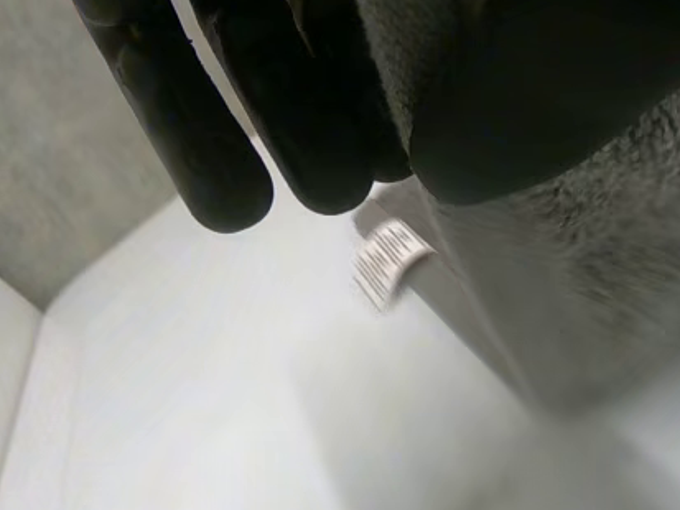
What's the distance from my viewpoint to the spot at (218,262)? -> About 52.0 centimetres
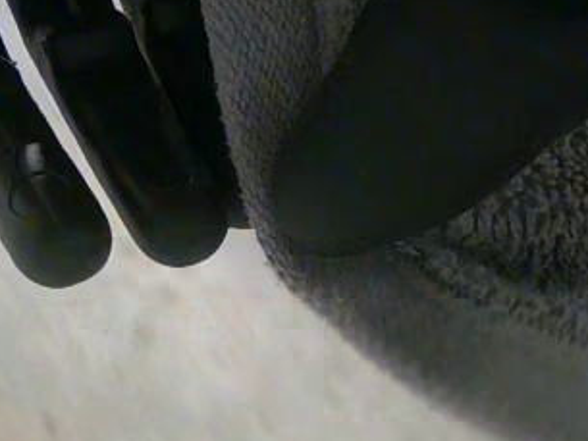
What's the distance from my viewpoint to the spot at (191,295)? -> About 63.3 centimetres
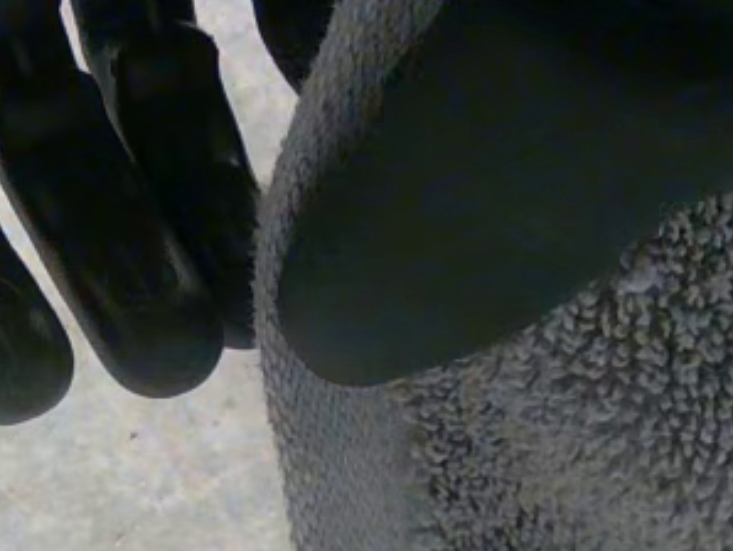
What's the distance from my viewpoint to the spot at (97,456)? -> About 61.5 centimetres
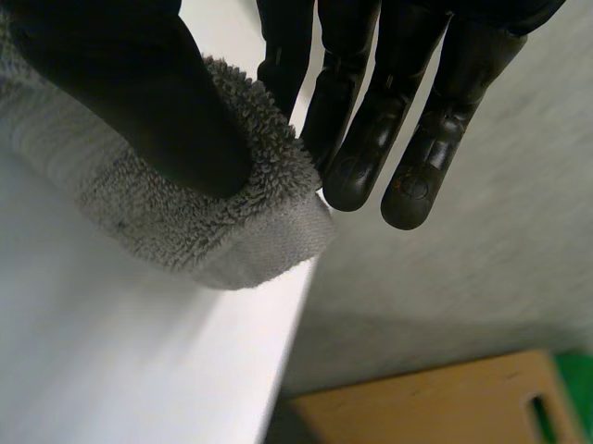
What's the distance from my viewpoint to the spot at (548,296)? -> About 67.5 centimetres
